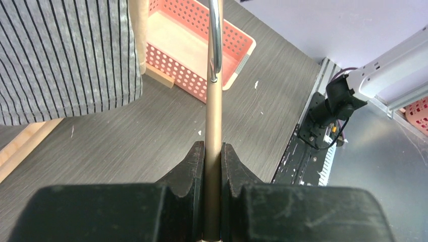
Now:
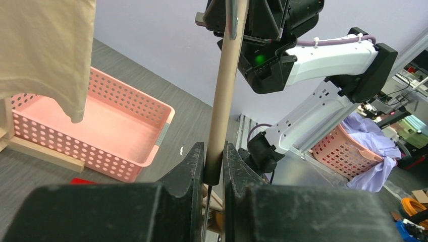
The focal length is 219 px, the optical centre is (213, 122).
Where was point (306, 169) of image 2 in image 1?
[391, 128]
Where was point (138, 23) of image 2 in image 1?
out of view
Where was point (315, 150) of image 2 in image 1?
[409, 110]
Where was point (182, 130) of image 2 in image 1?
[260, 65]
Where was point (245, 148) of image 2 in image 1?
[322, 92]
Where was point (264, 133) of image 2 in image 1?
[346, 76]
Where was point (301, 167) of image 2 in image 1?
[384, 126]
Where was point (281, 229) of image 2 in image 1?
on the gripper
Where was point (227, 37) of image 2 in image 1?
moved
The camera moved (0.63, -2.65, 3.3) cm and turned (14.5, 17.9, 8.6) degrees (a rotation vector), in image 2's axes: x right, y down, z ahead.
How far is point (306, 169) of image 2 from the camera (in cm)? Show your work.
Match in image 1: (391, 128)
Lens distortion: small
Without the rotation = (391, 128) rotated by (-14.5, -17.9, -8.6) degrees = (303, 161)
Disparity in y = 161 - 169 = -8 px, too small to triangulate
Depth by eye ~ 83.7 cm
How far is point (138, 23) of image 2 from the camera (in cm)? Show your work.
Match in image 1: out of view, so can't triangulate
Depth by eye ~ 76.5 cm
